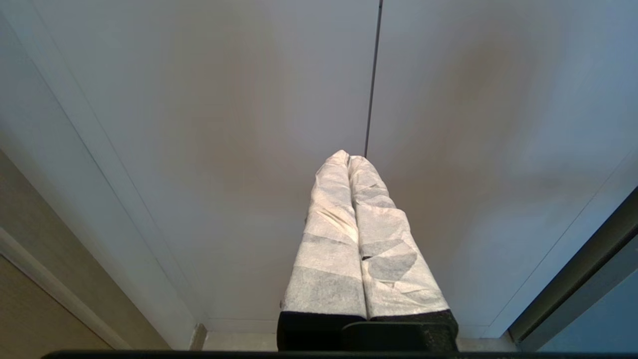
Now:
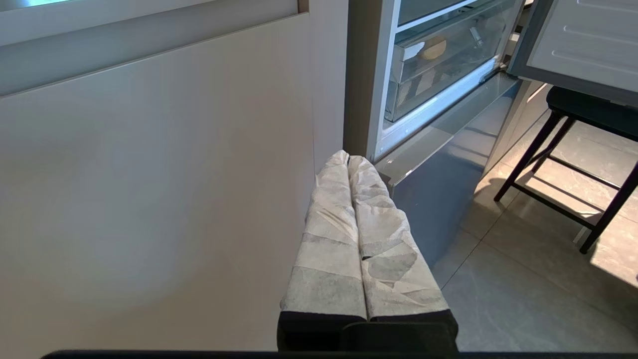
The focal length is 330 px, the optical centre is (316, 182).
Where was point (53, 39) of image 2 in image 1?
out of view
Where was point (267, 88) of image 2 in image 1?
[458, 52]
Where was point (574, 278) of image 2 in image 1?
out of view
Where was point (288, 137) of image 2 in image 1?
[455, 101]
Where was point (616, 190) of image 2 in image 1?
out of view
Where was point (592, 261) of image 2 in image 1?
out of view
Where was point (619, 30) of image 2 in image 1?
out of view
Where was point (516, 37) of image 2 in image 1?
out of view
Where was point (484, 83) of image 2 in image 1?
out of view
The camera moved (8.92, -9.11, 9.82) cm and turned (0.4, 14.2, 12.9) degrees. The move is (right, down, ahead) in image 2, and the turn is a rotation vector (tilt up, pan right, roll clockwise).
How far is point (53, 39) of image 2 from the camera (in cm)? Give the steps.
Match in image 1: out of view, so can't triangulate
Depth by eye: about 22.6 cm
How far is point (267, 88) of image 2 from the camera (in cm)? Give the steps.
Match in image 1: (458, 52)
Lens distortion: small
With the camera's turn undone = (458, 52) rotated by (-0.4, -14.2, -12.9) degrees = (340, 45)
Parallax in x = 340 - 267 = 73 px
Pixels from centre = 340 - 316 = 24 px
Depth = (focal length * move right - pixels from centre * move ahead) / parallax = (330 * 8.92 - 24 * 9.82) / 73 = (2943.6 - 235.68) / 73 = 2707.92 / 73 = 37.1 cm
